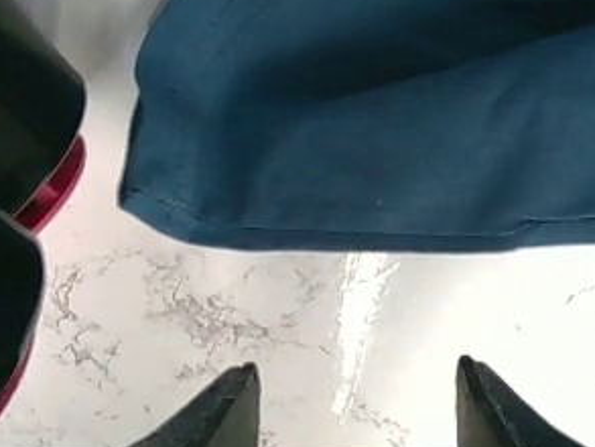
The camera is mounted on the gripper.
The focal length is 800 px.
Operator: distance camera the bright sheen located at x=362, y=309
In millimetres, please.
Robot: 272 millimetres
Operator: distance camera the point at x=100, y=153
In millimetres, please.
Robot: 225 millimetres
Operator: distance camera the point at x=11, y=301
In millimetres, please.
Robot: 126 millimetres
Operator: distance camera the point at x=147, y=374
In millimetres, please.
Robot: 285 millimetres
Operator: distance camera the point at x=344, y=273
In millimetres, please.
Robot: 260 millimetres
